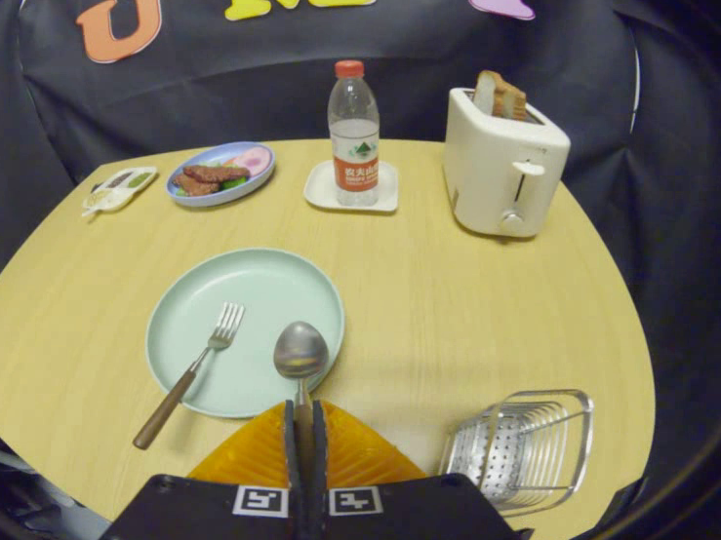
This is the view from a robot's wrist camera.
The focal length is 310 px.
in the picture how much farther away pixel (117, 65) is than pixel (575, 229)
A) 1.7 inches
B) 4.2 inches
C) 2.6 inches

C)

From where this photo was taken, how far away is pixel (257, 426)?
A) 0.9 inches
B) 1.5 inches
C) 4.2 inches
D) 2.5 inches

C)

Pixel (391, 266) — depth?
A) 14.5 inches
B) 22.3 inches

A)

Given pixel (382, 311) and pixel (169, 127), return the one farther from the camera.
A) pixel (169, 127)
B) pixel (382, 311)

A)

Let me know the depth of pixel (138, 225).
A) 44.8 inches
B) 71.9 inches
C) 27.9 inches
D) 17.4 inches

D)

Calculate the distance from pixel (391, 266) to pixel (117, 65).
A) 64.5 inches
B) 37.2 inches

B)

